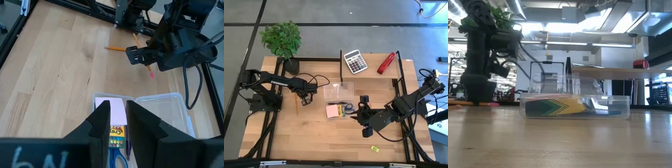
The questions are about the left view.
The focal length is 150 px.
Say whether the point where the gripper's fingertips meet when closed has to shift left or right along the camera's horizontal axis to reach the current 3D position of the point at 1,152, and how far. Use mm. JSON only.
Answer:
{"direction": "left", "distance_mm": 29}

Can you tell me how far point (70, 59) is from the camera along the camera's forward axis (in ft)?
1.526

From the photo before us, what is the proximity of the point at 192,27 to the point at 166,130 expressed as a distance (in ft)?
1.142

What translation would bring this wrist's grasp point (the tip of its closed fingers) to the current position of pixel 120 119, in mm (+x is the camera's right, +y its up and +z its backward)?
(16, -73, -276)

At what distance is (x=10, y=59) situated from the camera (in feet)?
1.297

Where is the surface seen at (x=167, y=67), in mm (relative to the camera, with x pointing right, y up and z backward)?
(150, 44, -419)

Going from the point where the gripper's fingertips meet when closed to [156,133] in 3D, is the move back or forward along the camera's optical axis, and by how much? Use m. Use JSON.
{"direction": "back", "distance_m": 0.045}

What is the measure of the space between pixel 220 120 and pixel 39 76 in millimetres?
635

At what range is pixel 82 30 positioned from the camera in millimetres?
538

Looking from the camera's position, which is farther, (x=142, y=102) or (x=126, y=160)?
(x=142, y=102)

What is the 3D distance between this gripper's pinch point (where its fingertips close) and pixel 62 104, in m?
0.316

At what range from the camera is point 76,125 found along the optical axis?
15.07 inches

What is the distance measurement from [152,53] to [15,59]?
38.8cm

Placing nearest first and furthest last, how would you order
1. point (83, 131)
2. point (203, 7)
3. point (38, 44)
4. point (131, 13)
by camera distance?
1. point (83, 131)
2. point (203, 7)
3. point (38, 44)
4. point (131, 13)

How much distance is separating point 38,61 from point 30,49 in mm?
45

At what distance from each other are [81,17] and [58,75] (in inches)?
10.68

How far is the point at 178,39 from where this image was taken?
1.120 feet

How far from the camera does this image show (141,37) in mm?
636

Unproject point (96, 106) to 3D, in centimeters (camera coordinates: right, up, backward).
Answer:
(-4.0, -5.7, -38.2)

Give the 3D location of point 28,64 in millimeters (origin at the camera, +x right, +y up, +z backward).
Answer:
(-234, 54, -407)

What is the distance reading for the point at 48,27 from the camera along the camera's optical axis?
0.489 m

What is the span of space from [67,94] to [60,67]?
0.087m

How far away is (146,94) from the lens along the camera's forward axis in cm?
51.3

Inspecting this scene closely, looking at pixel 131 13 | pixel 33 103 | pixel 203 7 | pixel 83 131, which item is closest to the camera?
pixel 83 131

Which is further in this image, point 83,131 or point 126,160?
point 126,160

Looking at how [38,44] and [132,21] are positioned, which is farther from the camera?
[132,21]

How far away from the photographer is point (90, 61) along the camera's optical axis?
1.602 ft
